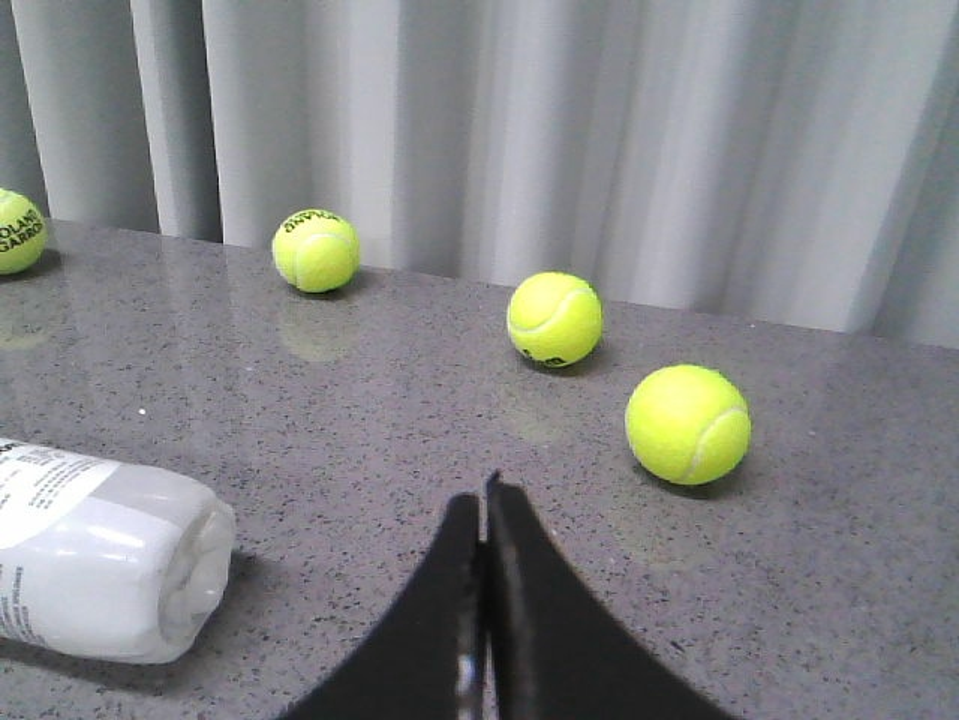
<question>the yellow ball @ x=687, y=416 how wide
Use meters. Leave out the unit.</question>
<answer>0.065</answer>
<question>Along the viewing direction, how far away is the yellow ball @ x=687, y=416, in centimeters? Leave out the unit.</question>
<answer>39.2</answer>
